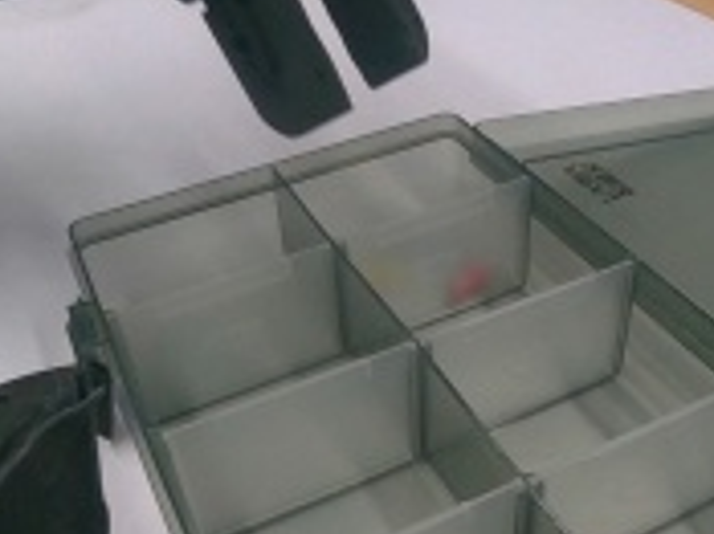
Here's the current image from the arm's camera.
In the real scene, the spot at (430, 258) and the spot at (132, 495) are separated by 4 inches, point to point.
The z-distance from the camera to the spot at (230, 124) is 16 inches.
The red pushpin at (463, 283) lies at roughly 11 inches from the camera.
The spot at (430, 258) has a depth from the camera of 10 inches.
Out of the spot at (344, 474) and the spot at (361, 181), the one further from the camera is the spot at (361, 181).
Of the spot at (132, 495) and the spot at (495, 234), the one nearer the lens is the spot at (132, 495).
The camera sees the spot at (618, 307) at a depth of 9 inches.
